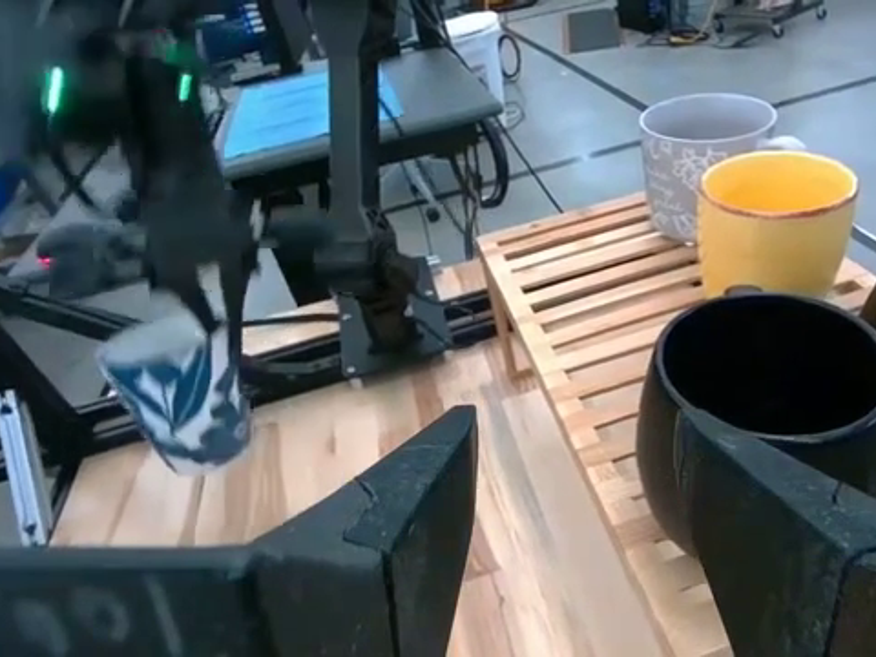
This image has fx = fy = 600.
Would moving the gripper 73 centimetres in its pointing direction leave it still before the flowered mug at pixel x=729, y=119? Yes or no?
no

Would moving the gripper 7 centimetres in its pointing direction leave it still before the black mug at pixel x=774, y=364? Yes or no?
yes

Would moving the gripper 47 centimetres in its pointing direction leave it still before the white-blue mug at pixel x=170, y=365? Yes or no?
no

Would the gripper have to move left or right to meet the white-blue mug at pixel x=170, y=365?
left

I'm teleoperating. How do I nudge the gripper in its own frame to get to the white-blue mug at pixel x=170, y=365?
left: 25.7 centimetres; down: 11.2 centimetres; forward: 28.3 centimetres

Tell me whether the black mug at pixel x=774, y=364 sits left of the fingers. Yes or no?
no

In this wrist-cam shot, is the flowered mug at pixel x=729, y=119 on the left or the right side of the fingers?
right

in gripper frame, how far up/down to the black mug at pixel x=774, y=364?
down: 5.4 centimetres

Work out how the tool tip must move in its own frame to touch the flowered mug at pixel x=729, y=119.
right: 15.4 centimetres; up: 4.8 centimetres; forward: 40.4 centimetres

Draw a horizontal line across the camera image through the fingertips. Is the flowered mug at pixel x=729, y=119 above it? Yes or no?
yes

